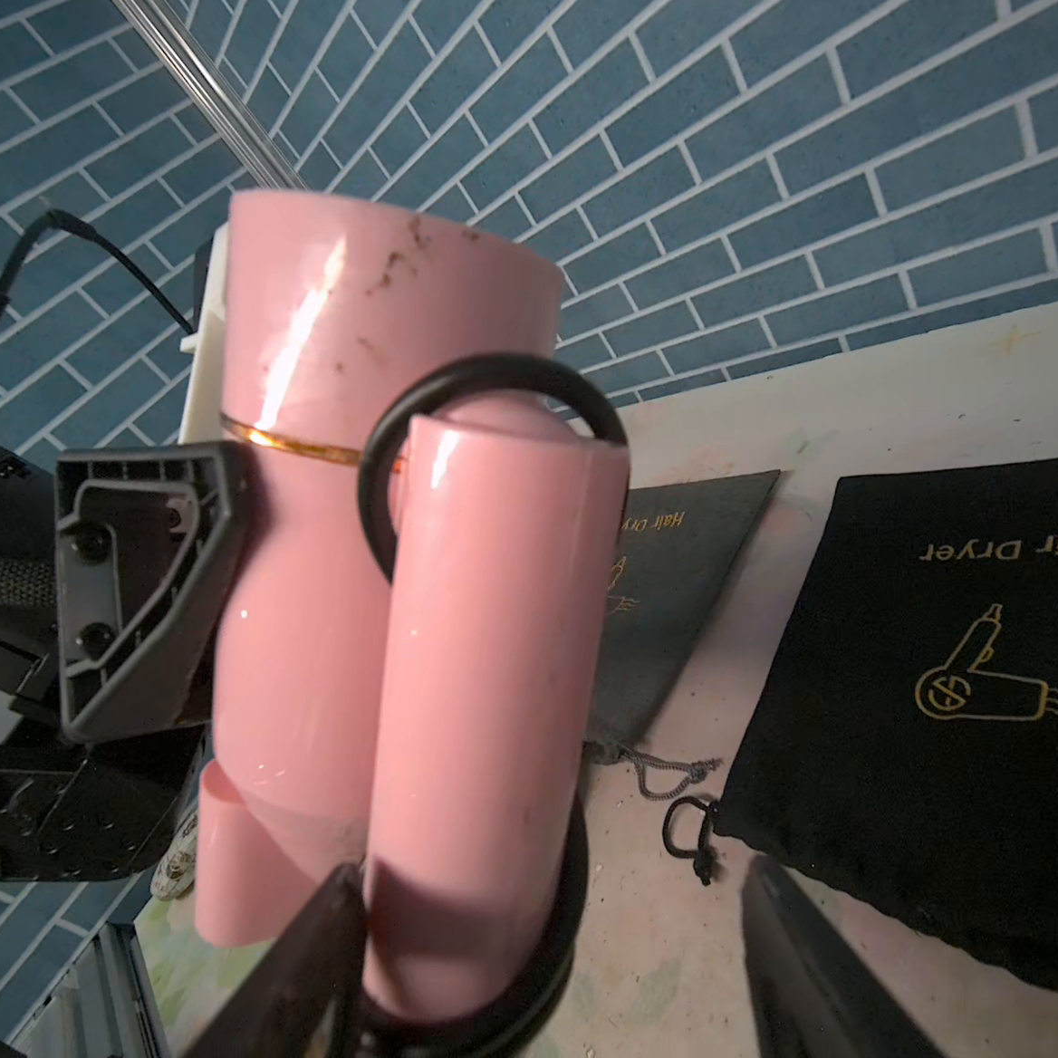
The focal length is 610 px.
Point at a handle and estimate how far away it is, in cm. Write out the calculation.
Position in the image: (481, 677)
Endpoints: (381, 694), (586, 727)
Apparent size = √((586 - 381)² + (727 - 694)²) = 208 px
Physical size ≈ 3.1 cm
Depth = focal length · physical size / apparent size = 610 · 3.1 / 208 = 9.1 cm
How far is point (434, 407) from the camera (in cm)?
9.4
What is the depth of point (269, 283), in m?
0.103
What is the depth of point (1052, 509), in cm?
32.3
